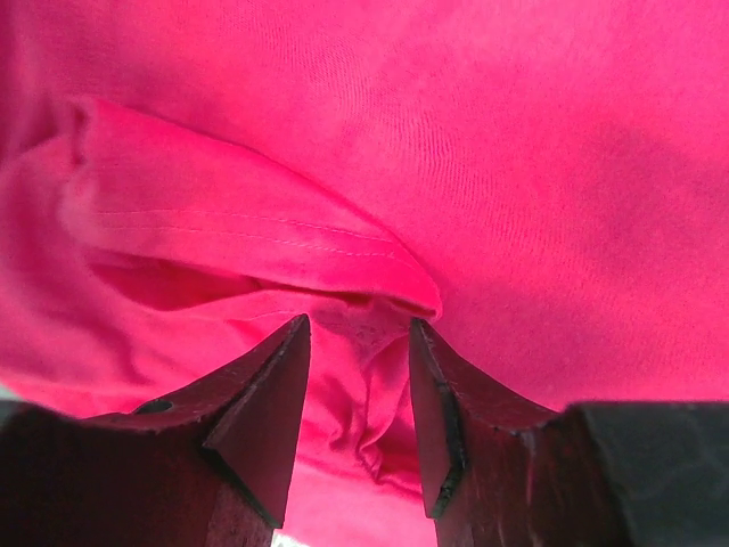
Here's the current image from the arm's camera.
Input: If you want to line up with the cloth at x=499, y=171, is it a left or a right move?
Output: Right
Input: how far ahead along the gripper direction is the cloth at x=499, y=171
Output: 2.7cm
